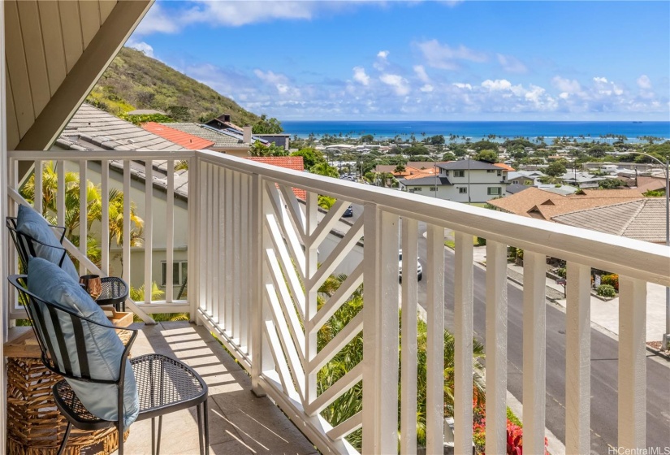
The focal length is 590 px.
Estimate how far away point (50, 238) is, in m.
1.953
